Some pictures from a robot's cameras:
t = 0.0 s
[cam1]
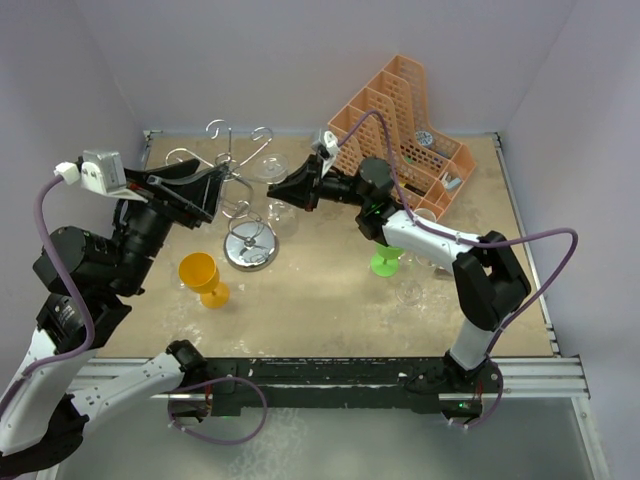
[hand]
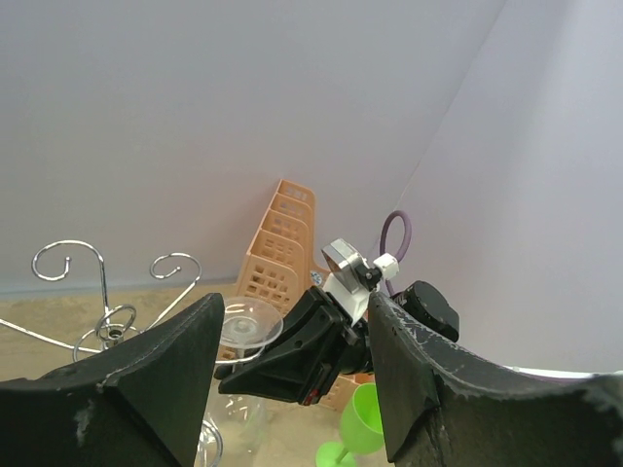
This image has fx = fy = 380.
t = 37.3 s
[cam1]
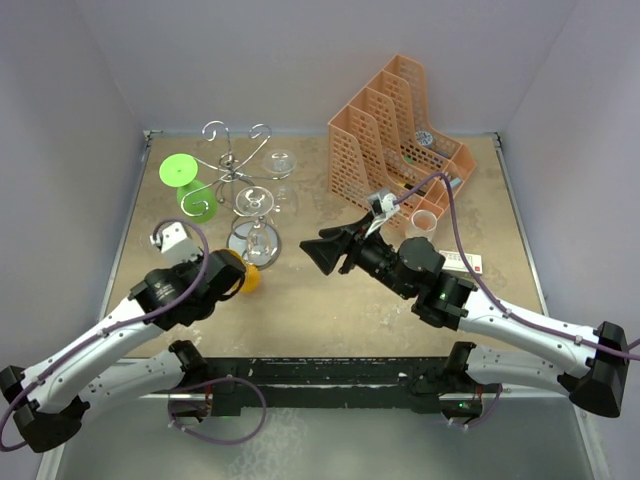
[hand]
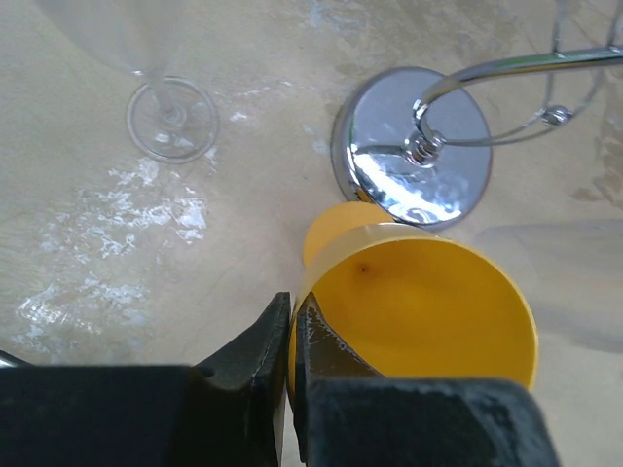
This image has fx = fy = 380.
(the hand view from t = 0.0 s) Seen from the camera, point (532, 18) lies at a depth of 31 in.
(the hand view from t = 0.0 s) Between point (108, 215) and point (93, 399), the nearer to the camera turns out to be point (93, 399).
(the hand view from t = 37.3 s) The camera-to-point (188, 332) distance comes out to 12 in.
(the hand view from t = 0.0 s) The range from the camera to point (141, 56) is 22 in.
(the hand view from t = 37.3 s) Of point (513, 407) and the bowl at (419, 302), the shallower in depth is point (513, 407).
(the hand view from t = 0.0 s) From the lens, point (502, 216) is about 33 in away.
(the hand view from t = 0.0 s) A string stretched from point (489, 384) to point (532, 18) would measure 39 in.
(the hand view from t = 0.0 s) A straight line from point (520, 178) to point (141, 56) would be 30 in long.
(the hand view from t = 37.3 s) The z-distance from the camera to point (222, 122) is 12 in.
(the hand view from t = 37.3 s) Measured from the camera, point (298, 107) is 13 in away.
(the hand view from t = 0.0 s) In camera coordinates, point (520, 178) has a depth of 32 in.
